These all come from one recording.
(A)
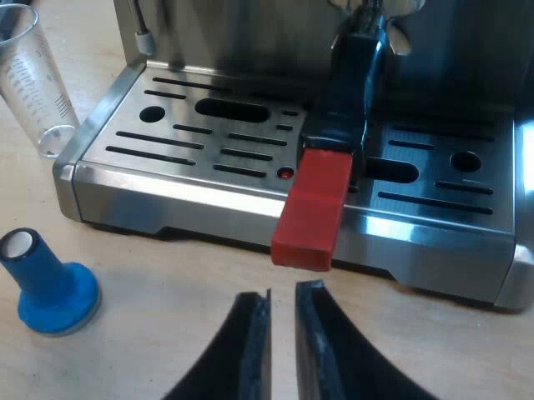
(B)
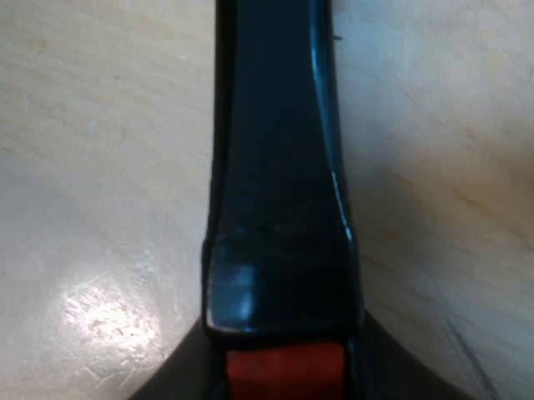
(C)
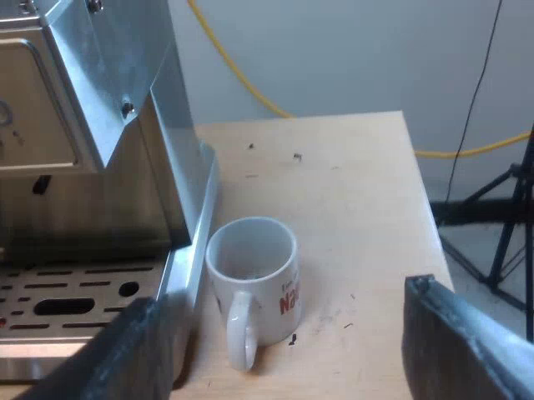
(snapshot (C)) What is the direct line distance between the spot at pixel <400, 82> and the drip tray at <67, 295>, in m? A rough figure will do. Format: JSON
{"answer_m": 1.04}
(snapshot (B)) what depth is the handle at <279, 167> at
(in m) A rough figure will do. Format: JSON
{"answer_m": 0.09}
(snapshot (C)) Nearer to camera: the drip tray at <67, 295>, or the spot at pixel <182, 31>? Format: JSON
{"answer": "drip tray at <67, 295>"}
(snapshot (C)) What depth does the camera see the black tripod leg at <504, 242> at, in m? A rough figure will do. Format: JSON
{"answer_m": 1.36}
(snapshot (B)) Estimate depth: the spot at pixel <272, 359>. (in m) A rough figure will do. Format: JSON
{"answer_m": 0.08}
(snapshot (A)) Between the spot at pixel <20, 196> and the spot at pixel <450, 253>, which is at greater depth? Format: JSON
{"answer": "spot at pixel <20, 196>"}
